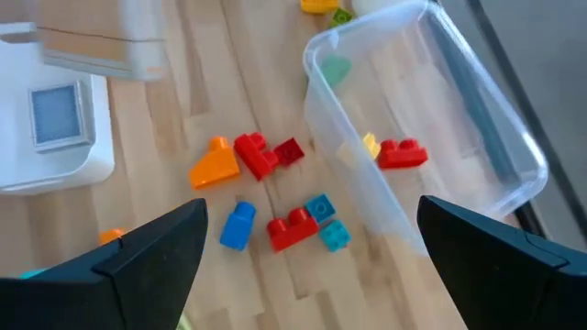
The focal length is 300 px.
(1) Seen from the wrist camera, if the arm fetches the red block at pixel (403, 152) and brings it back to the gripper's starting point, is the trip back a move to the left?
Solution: yes
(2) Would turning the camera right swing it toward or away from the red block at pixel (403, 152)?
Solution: toward
